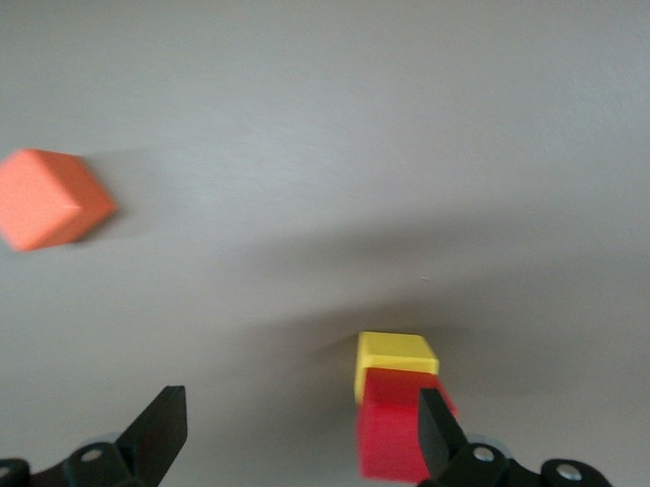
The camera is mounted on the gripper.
Tell me which of the surface at column 23, row 284 and the red block at column 398, row 431 sits nearer to the lens.
red block at column 398, row 431

Given the surface at column 527, row 372 and the yellow block at column 394, row 355, return the one closer to the camera.
yellow block at column 394, row 355

How far does the surface at column 588, row 145 lie from the point of view of this shot in inches?
11.8

